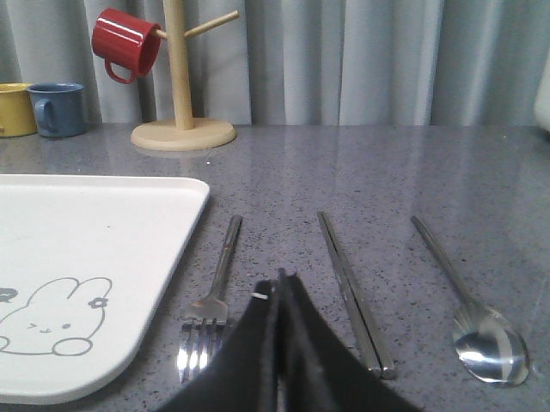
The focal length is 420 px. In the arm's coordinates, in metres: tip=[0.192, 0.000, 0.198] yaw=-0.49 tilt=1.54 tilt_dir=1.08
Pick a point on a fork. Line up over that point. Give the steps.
Fork: pixel (204, 317)
Spot straight below the gripper: below the picture
Error right in the picture ≈ -0.047 m
Error up in the picture ≈ 0.102 m
Picture right, in the arm's axes = (cos(yaw), sin(yaw)) = (cos(-0.49), sin(-0.49)) = (0.882, -0.471)
Picture up, in the arm's axes = (-sin(yaw), cos(yaw)) = (0.471, 0.882)
Move = error right · picture right + error up · picture up = -0.047 · (0.882, -0.471) + 0.102 · (0.471, 0.882) = (0.007, 0.112) m
Target = tip + move = (0.192, 0.000) + (0.007, 0.112) = (0.199, 0.112) m
Length of the move = √(0.007² + 0.112²) = 0.112 m
Lined up to begin with (within 0.02 m)? 0.112 ≥ 0.02, so no
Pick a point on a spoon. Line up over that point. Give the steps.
Spoon: pixel (490, 348)
Spot straight below the gripper: below the picture
Error right in the picture ≈ 0.107 m
Error up in the picture ≈ 0.084 m
Picture right, in the arm's axes = (cos(yaw), sin(yaw)) = (cos(-0.49), sin(-0.49)) = (0.882, -0.471)
Picture up, in the arm's axes = (-sin(yaw), cos(yaw)) = (0.471, 0.882)
Move = error right · picture right + error up · picture up = 0.107 · (0.882, -0.471) + 0.084 · (0.471, 0.882) = (0.134, 0.024) m
Target = tip + move = (0.192, 0.000) + (0.134, 0.024) = (0.326, 0.024) m
Length of the move = √(0.134² + 0.024²) = 0.136 m
Lined up to begin with (within 0.02 m)? 0.136 ≥ 0.02, so no
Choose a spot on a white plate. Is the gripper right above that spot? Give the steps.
White plate: pixel (92, 245)
Spot straight below the gripper: below the picture
Error right in the picture ≈ -0.149 m
Error up in the picture ≈ 0.197 m
Picture right, in the arm's axes = (cos(yaw), sin(yaw)) = (cos(-0.49), sin(-0.49)) = (0.882, -0.471)
Picture up, in the arm's axes = (-sin(yaw), cos(yaw)) = (0.471, 0.882)
Move = error right · picture right + error up · picture up = -0.149 · (0.882, -0.471) + 0.197 · (0.471, 0.882) = (-0.039, 0.244) m
Target = tip + move = (0.192, 0.000) + (-0.039, 0.244) = (0.153, 0.244) m
Length of the move = √((-0.039)² + 0.244²) = 0.247 m
Lined up (within 0.02 m)? 0.247 ≥ 0.02, so no
